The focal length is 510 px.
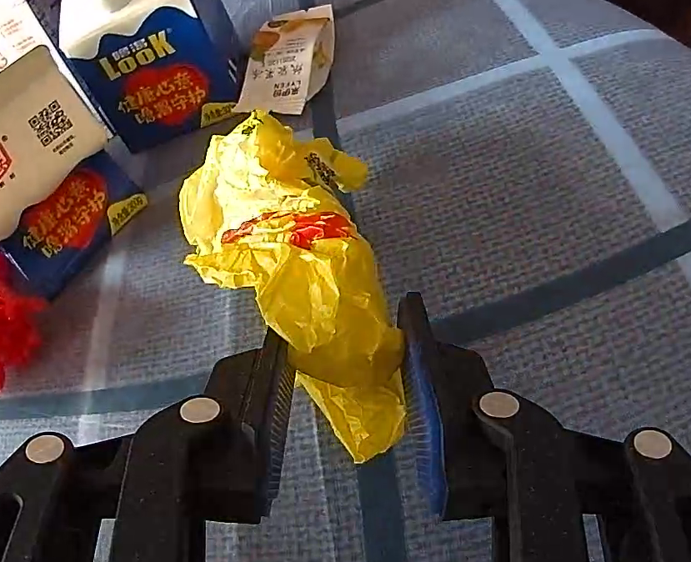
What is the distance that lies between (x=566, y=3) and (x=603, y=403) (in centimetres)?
19.7

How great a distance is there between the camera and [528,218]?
161 mm

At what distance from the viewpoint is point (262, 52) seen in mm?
239

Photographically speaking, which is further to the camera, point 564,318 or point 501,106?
point 501,106

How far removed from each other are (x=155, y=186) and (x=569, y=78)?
7.70 inches

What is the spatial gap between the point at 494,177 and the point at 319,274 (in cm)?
9.5

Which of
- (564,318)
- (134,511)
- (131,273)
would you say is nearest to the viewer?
(134,511)

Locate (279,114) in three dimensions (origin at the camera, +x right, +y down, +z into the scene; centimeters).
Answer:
(-3.1, -7.7, 23.0)

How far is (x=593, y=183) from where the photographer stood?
15.8 centimetres

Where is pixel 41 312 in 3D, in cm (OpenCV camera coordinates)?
(-14.0, 2.0, 21.0)

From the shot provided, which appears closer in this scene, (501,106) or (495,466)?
(495,466)

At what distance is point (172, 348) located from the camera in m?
0.180

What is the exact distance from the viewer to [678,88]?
0.535 feet

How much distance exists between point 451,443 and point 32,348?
18.9 cm

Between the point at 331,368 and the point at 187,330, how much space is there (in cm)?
9.4

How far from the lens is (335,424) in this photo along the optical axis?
4.61 inches

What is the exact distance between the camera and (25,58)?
0.544 ft

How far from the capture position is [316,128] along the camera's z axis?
219 mm

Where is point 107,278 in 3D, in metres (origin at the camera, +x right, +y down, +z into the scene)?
(-0.103, 0.002, 0.209)

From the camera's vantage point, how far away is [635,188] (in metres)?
0.150

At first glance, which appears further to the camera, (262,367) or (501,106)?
(501,106)

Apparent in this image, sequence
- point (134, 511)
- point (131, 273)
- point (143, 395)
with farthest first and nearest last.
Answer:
point (131, 273)
point (143, 395)
point (134, 511)

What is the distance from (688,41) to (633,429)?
1274 mm
